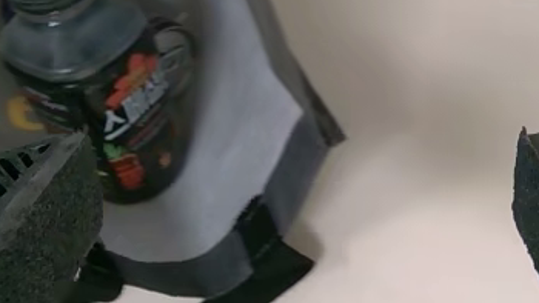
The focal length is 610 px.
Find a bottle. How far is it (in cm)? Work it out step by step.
Position in the image: (77, 46)
Endpoints: (34, 107), (150, 28)
Size in pixels = sqrt((150 - 34)^2 + (107 - 28)^2) = 140 px
Physical size: about 7.3 cm
Depth = focal length * physical size / size in pixels = 610 * 7.3 / 140 = 31.8 cm
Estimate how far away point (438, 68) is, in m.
0.406
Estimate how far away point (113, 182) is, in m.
0.355
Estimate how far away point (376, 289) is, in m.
0.340
